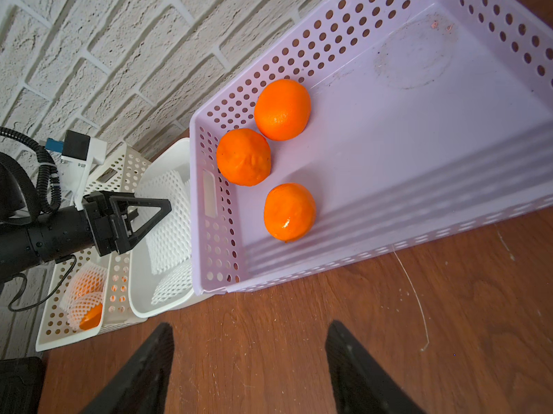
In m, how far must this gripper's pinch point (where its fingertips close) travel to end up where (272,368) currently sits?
0.195

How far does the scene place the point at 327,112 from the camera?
1.023 feet

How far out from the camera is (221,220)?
0.968 ft

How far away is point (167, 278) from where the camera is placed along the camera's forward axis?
33.8 cm

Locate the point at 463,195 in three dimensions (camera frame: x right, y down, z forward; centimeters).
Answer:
(15.6, -0.9, 21.7)

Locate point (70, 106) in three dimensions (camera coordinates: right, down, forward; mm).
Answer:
(-414, -188, 419)

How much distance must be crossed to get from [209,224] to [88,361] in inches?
17.11

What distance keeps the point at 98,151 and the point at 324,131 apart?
297mm

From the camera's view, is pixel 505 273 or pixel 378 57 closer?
pixel 505 273

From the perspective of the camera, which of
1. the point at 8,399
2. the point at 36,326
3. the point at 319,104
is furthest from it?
the point at 36,326

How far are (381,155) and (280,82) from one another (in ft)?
0.481

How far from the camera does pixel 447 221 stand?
0.495ft

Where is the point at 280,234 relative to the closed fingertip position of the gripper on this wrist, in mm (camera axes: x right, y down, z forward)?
(13, -22, 157)

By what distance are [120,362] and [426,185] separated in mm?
516

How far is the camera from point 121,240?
10.82 inches

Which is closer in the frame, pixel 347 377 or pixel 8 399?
pixel 347 377

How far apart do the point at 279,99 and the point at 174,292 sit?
0.878ft

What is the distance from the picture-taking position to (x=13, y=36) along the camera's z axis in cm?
31.1

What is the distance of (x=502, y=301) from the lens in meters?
0.189

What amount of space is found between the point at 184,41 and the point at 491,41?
1.282 feet

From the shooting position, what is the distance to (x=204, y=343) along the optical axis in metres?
0.308

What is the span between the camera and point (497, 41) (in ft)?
0.744

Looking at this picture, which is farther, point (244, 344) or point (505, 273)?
point (244, 344)

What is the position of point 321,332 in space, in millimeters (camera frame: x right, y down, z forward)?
(43, 116, 240)

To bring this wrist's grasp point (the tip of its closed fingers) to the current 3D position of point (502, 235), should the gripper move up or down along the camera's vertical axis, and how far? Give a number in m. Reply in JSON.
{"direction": "up", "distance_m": 0.029}

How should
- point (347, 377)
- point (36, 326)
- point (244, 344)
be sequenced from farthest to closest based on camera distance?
point (36, 326), point (244, 344), point (347, 377)

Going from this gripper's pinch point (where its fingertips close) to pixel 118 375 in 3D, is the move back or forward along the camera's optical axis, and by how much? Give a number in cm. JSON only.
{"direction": "back", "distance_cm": 3.1}
